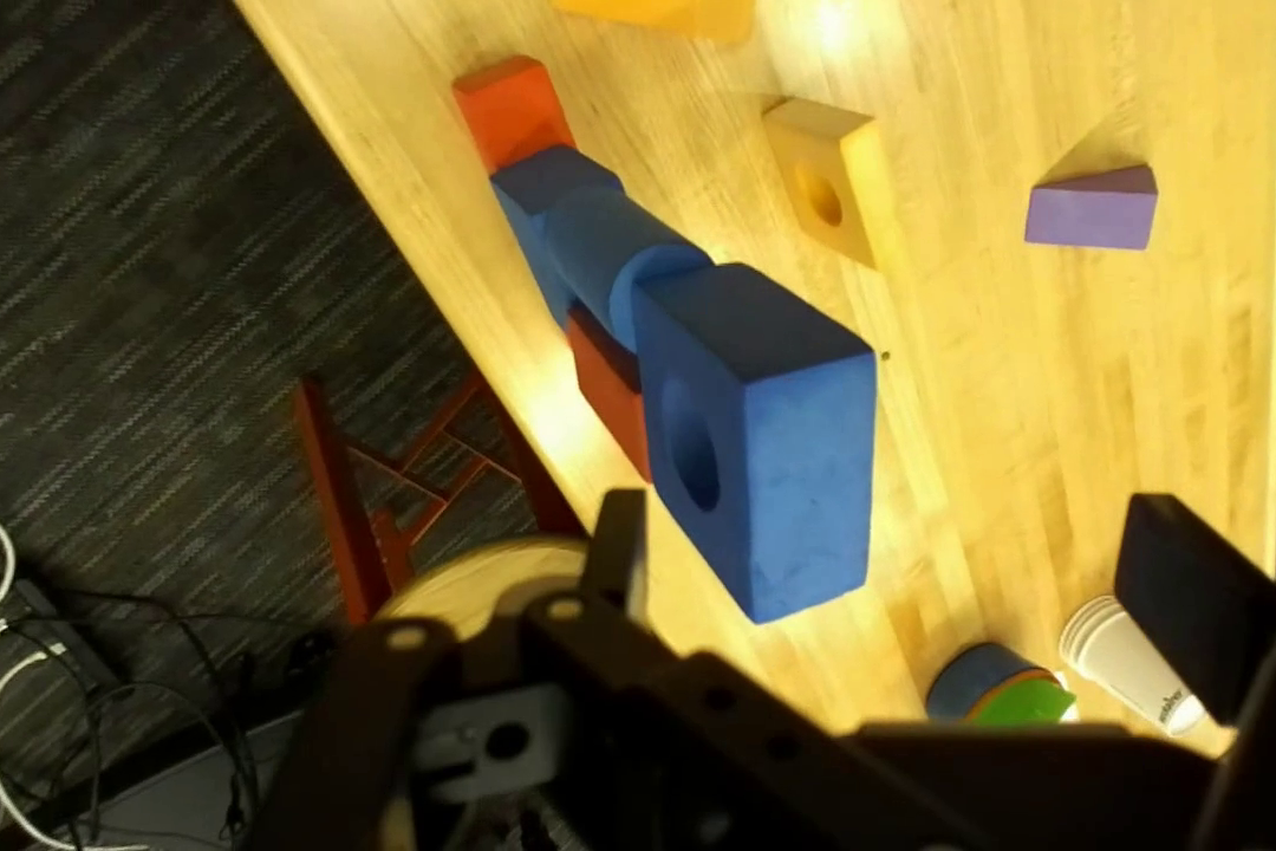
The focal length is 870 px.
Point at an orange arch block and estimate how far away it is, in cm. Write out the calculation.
Location: (508, 98)
Edges: (494, 65), (529, 155)
Span in pixels = √((529 − 494)² + (155 − 65)²) = 97 px
Physical span ≈ 4.0 cm
Distance from the camera = focal length × physical span ÷ span in pixels = 870 × 4.0 ÷ 97 = 35.9 cm
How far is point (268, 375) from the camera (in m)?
1.335
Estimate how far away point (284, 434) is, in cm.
138.2
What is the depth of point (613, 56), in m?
0.413
